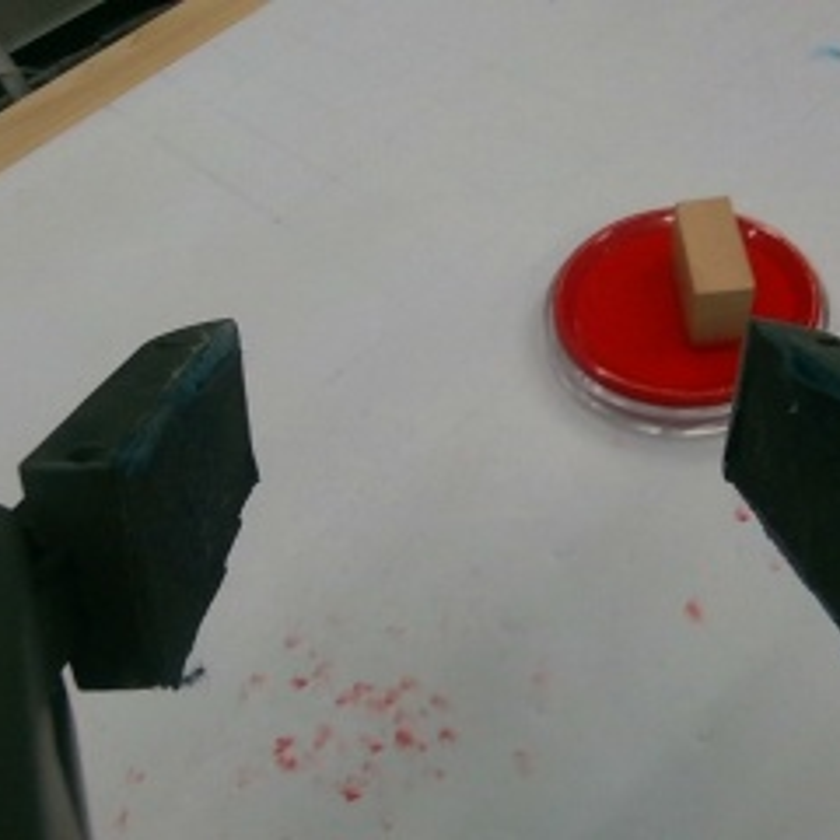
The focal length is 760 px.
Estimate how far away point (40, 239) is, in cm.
32.1
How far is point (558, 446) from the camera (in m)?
0.217
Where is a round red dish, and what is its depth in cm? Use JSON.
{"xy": [656, 376], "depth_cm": 20.7}
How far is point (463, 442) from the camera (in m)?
0.224
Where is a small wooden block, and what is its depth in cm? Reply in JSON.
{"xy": [712, 264], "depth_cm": 19.6}
